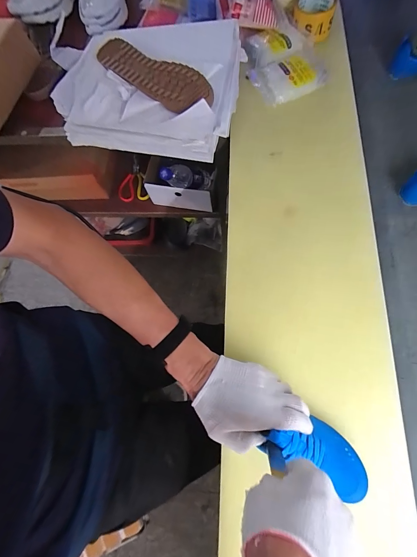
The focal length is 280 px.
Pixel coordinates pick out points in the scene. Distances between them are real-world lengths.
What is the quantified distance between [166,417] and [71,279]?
12.95 inches

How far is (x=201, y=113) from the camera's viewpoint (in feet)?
1.859

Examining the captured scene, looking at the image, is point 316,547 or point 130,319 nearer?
point 316,547

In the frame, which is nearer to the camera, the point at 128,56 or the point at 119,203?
the point at 128,56

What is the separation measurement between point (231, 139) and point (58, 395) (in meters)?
0.564

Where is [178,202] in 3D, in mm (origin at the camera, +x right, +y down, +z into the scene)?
(-92, -231, 866)

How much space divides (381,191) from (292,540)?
2.105ft

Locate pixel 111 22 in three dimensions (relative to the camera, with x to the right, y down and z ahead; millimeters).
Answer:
(-234, -619, 690)

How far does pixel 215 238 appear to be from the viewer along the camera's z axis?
1188mm

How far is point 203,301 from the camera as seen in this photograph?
4.108ft

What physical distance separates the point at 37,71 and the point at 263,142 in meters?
0.567

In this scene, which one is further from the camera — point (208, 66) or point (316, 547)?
point (208, 66)

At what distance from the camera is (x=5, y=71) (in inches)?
25.68

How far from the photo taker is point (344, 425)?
0.468 meters

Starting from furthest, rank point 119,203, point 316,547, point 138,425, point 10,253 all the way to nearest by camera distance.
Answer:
point 119,203, point 138,425, point 10,253, point 316,547

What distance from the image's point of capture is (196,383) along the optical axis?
14.09 inches

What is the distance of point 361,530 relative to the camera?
386 mm

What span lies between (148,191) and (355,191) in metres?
0.554

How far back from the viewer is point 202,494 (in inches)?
39.85

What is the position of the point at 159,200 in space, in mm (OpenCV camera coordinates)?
(-150, -239, 868)

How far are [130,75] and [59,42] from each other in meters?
0.280

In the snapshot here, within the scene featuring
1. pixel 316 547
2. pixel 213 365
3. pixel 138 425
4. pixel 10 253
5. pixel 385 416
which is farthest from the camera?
pixel 138 425

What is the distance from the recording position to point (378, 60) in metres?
0.713
